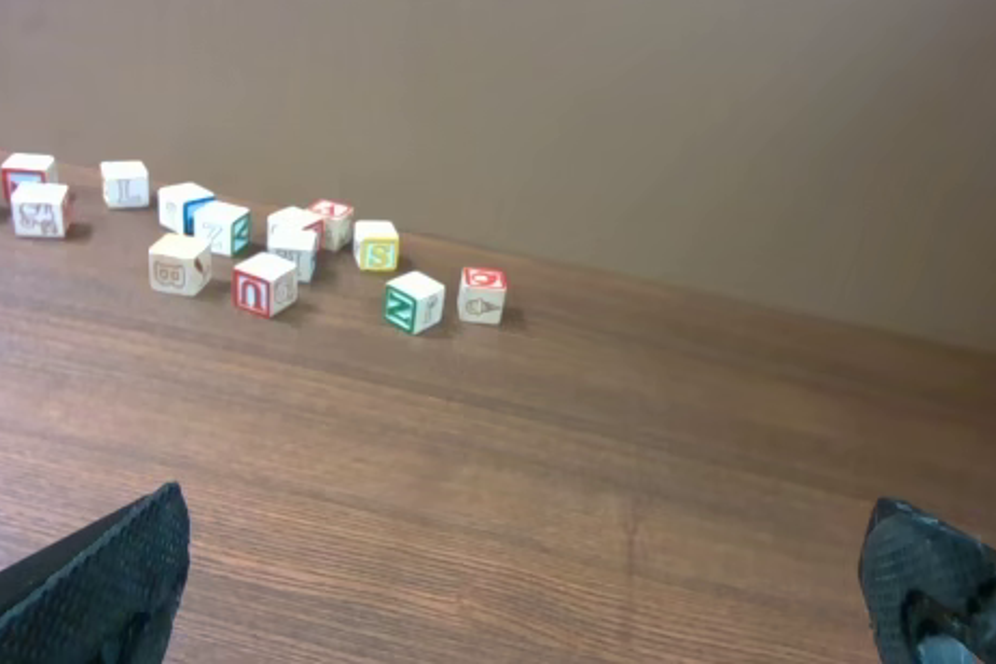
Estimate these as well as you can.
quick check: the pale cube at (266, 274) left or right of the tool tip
Left, I think.
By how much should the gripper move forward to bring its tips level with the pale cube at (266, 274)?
It's 33.8 cm.
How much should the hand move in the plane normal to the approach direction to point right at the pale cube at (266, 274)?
Move 17.1 cm left and 11.7 cm down.
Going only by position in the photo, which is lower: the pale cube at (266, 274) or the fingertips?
In the photo, the fingertips appear lower than the pale cube at (266, 274).
